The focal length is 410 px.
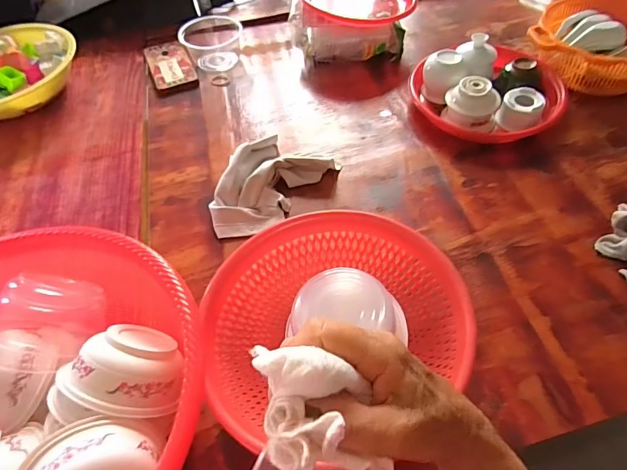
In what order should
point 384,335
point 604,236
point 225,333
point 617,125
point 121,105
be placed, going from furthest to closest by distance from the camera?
point 121,105 → point 617,125 → point 604,236 → point 225,333 → point 384,335

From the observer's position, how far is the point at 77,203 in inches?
25.36

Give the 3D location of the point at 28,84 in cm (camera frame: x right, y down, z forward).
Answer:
(-47.7, -25.1, 75.4)

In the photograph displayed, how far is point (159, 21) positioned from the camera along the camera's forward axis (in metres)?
0.95

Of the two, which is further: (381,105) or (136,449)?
(381,105)

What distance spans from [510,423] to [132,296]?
0.46m

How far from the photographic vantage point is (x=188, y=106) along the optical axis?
0.75m

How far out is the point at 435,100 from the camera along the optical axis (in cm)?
69.6

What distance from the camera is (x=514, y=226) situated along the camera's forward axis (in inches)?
21.20

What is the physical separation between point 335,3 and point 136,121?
43.2cm

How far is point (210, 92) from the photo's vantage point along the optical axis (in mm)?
777

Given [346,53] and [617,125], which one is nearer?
[617,125]

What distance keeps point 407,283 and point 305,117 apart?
1.257ft

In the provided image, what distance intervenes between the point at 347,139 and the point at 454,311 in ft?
1.23

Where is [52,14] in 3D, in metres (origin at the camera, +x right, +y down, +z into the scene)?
(-0.528, -0.449, 0.918)

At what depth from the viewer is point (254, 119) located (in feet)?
2.36

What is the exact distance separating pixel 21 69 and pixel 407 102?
26.10 inches

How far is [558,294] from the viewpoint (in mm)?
475

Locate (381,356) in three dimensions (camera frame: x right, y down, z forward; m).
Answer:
(0.037, 0.065, 0.213)

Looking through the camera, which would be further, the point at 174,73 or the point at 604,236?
the point at 174,73

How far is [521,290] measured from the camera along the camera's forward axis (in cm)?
48.6

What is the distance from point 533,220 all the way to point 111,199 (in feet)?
1.98

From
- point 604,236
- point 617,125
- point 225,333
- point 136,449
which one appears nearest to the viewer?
point 136,449
